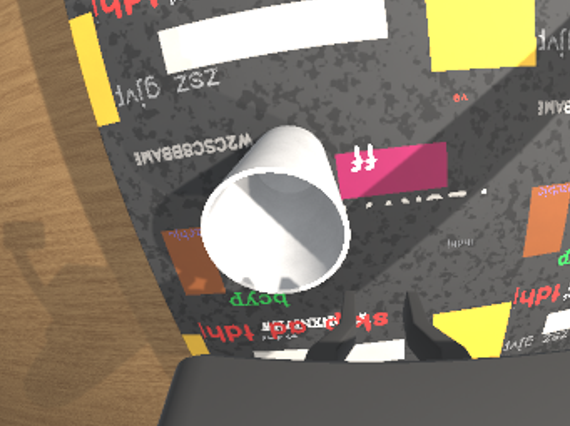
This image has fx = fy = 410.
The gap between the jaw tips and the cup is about 16.2 cm.
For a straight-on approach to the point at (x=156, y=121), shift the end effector 16.1 cm left and 1.5 cm up.
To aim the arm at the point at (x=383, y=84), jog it 1.9 cm right and 4.4 cm up.
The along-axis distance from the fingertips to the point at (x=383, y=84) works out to 18.4 cm.
